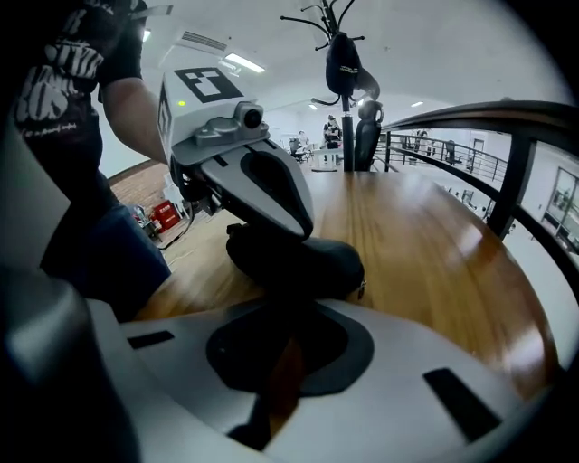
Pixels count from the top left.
Of point column 249, row 129 and point column 351, row 115, the more distant from the viewpoint is point column 351, row 115.
As the crow flies, point column 393, row 192 to point column 364, row 299 is 32.7 centimetres.
Along the camera's viewing axis, point column 393, row 192 is 31.4 centimetres out.
